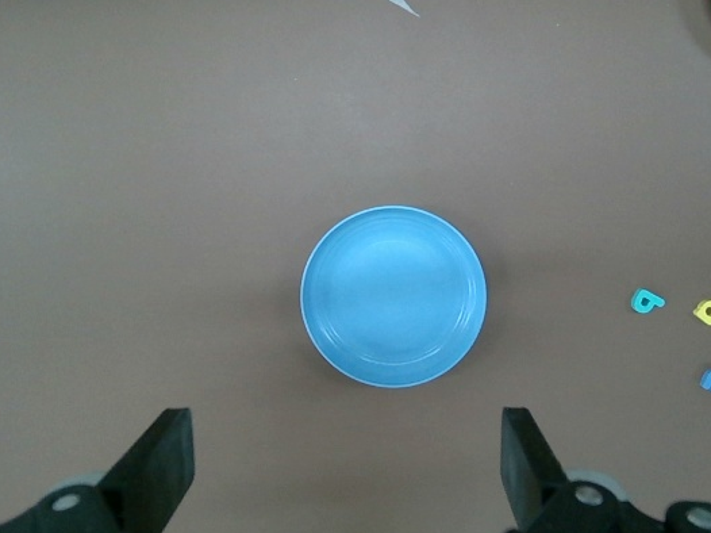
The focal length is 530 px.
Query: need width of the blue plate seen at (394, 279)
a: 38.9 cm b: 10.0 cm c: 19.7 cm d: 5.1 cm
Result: c
